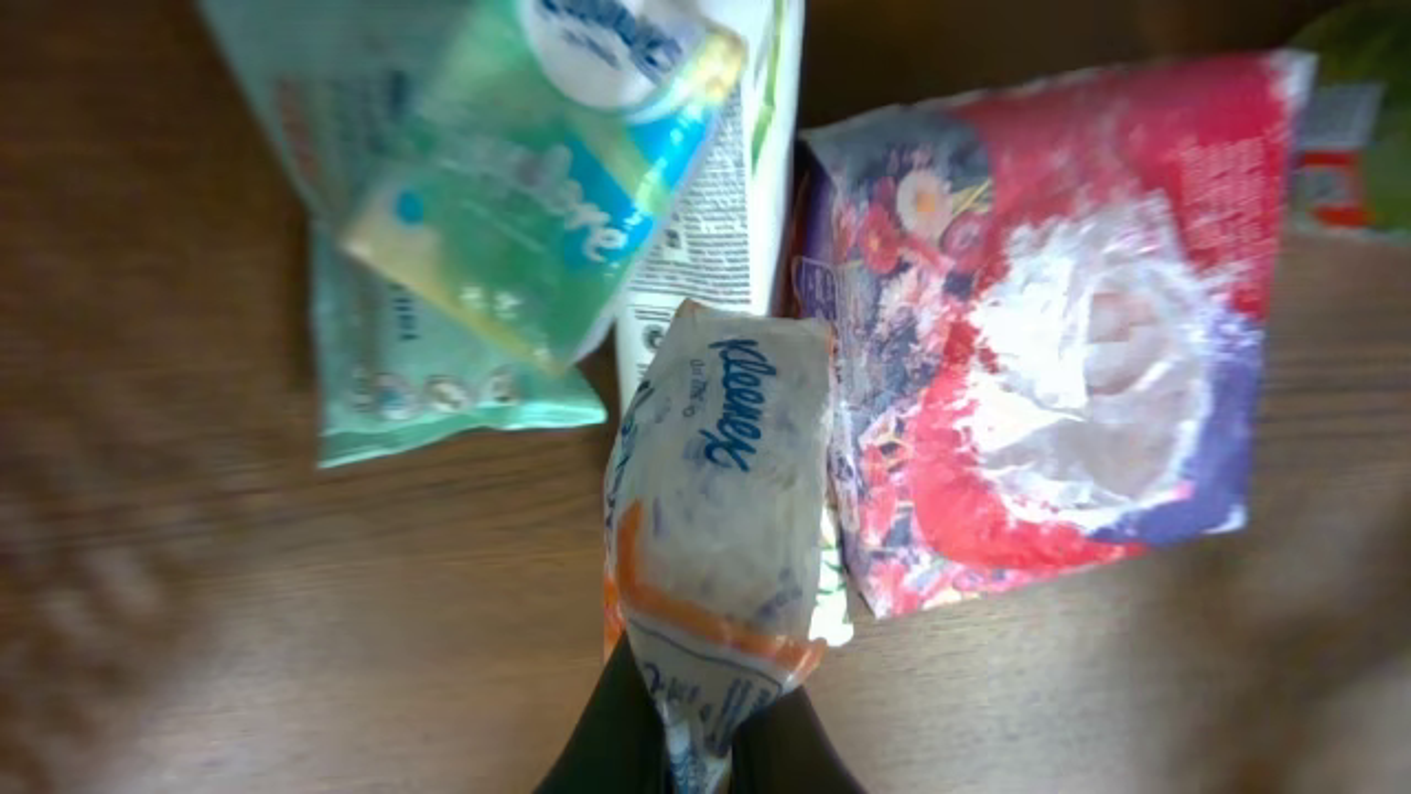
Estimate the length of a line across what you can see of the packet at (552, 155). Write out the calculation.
Real size ≈ 4.9 cm
Edges: (428, 86), (663, 216)
Size in pixels = √((663 - 428)² + (216 - 86)²) = 269 px
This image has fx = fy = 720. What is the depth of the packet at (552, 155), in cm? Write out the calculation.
Depth = focal length × real size / size in pixels = 720 × 4.9 / 269 = 13.1 cm
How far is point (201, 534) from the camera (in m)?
0.225
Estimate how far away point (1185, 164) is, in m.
0.165
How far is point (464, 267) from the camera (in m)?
0.137
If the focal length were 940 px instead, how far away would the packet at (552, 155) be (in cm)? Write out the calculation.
Depth = focal length × real size / size in pixels = 940 × 4.9 / 269 = 17.1 cm
